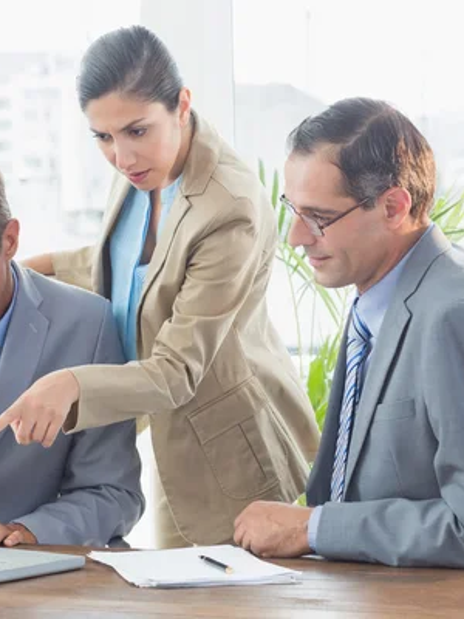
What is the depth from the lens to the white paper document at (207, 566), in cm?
245.8
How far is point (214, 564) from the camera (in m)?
2.47
